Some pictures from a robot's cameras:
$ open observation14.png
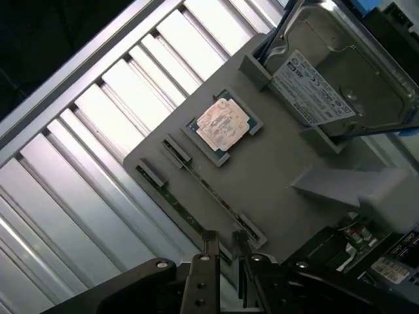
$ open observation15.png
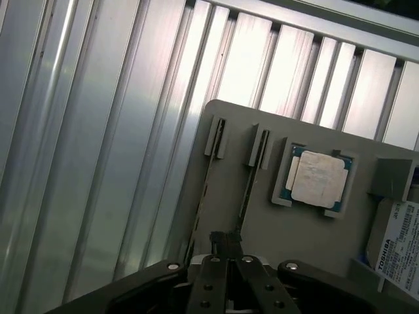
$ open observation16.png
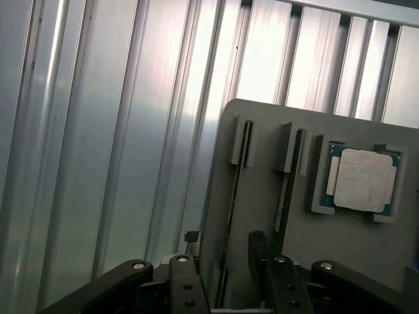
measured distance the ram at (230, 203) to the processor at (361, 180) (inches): 3.8
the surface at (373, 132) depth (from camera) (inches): 7.8
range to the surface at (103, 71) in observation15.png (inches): 9.0
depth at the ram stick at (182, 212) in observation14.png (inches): 10.7
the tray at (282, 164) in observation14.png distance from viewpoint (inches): 10.7
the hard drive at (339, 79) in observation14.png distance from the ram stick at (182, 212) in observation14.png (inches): 7.4
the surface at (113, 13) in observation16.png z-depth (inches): 7.8
